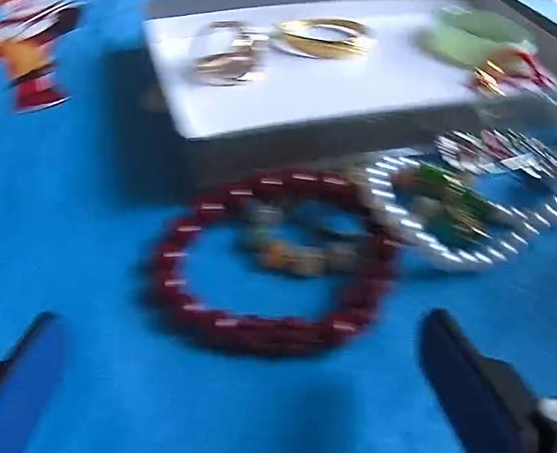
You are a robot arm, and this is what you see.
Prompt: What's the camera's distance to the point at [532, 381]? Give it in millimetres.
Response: Looks like 133 millimetres.

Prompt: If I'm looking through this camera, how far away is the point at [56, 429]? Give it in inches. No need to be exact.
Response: 5 inches or so.

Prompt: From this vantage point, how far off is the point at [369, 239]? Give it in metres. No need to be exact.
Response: Close to 0.16 metres.

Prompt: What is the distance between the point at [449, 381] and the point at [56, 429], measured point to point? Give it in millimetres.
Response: roughly 109 millimetres

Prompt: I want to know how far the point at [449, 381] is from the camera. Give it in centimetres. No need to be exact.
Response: I'd say 10 centimetres.

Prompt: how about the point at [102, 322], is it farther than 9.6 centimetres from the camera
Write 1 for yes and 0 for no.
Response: 1

